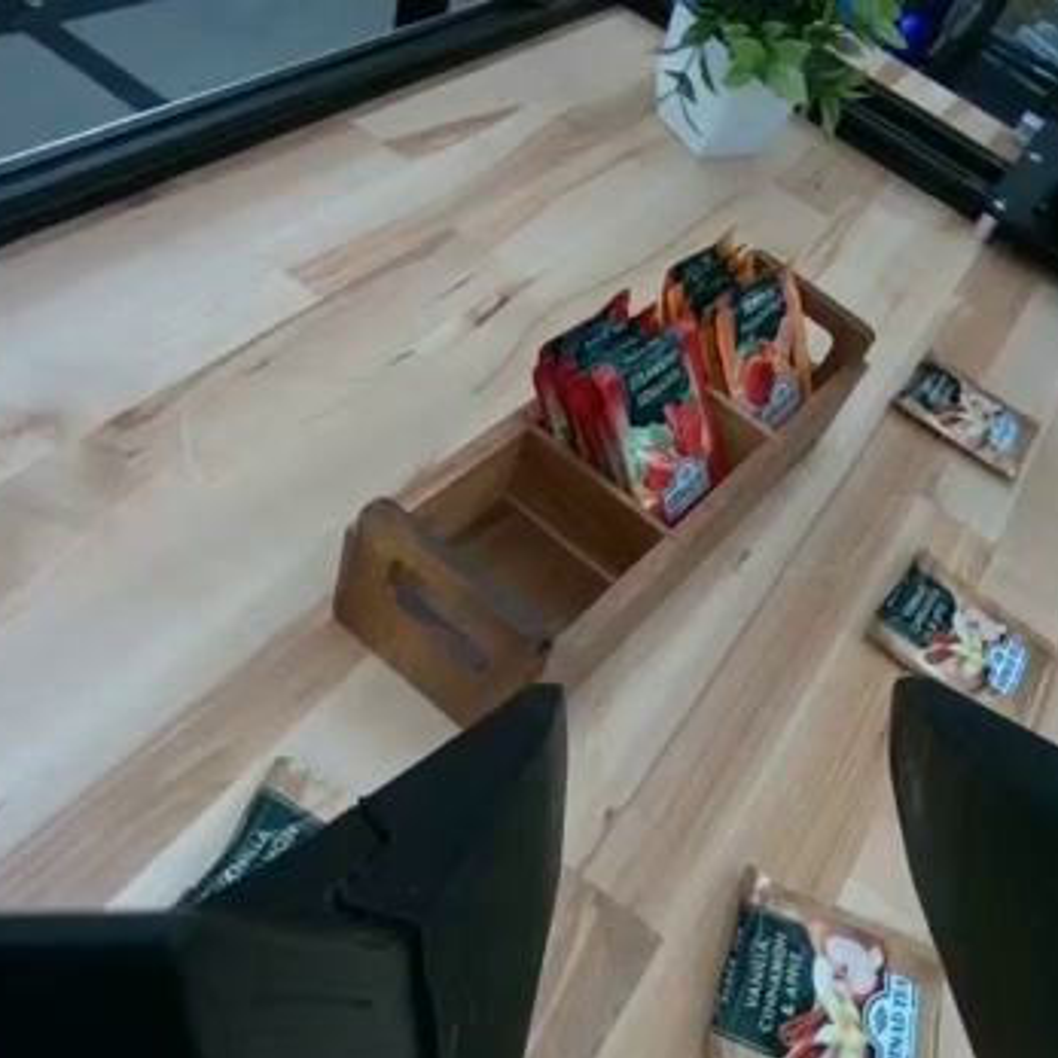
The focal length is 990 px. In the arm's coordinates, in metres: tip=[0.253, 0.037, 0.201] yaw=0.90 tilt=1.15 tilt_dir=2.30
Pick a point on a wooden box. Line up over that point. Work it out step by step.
Wooden box: pixel (461, 596)
Going straight down, the gripper lands: below the image
Error right in the image ~ -0.015 m
Error up in the image ~ 0.130 m
Image right, in the arm's axes = (cos(yaw), sin(yaw)) = (cos(0.90), sin(0.90)) = (0.622, 0.783)
Image up, in the arm's axes = (-sin(yaw), cos(yaw)) = (-0.783, 0.622)
Move = error right * image right + error up * image up = -0.015 * (0.622, 0.783) + 0.130 * (-0.783, 0.622) = (-0.111, 0.069) m
Goal = tip + move = (0.253, 0.037) + (-0.111, 0.069) = (0.142, 0.106) m
Length of the move = sqrt((-0.111)**2 + 0.069**2) = 0.131 m
Lined up already (within 0.02 m)? 0.131 >= 0.02, so no
